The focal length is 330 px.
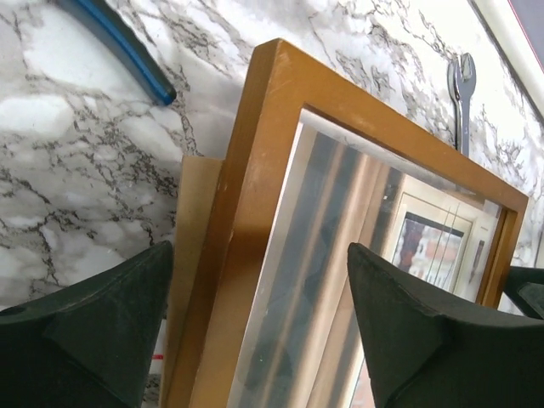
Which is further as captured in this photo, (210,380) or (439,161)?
(439,161)

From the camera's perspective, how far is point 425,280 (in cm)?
27.5

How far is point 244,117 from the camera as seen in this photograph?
137 mm

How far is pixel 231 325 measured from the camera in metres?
0.142

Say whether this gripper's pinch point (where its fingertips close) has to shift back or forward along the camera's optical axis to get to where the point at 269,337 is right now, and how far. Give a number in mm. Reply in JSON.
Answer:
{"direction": "forward", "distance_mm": 31}

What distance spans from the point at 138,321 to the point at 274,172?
3.00 inches

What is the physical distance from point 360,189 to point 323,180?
3.3 centimetres

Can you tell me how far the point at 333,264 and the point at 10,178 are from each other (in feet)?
0.542

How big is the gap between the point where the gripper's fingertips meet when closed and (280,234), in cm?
2.6

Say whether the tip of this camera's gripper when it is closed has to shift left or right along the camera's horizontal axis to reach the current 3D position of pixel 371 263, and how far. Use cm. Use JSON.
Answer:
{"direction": "right", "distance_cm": 4.0}

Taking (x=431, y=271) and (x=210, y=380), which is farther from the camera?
(x=431, y=271)

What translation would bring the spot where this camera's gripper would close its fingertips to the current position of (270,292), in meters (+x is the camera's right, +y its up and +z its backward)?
(0.005, -0.026, -0.026)

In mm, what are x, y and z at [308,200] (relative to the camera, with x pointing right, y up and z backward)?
(18, 4, -179)

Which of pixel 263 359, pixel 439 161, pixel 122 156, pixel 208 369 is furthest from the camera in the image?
pixel 439 161

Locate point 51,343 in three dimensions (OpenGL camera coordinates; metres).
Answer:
(-0.047, -0.028, -0.069)

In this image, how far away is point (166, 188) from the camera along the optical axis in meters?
0.174

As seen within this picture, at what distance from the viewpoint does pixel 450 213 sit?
27.9 cm

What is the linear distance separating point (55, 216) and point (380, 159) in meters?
0.178

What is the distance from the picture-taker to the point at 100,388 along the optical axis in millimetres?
88

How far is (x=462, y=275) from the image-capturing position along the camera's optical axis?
0.315 meters

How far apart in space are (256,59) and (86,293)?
0.107m

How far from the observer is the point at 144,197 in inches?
6.59

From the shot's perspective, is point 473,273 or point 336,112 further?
point 473,273

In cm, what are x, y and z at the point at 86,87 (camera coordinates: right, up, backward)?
(-8.4, 5.4, -14.7)

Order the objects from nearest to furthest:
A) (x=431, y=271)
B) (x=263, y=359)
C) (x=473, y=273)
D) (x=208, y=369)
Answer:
(x=208, y=369), (x=263, y=359), (x=431, y=271), (x=473, y=273)

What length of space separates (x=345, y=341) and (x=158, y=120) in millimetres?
181

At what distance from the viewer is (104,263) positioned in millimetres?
159
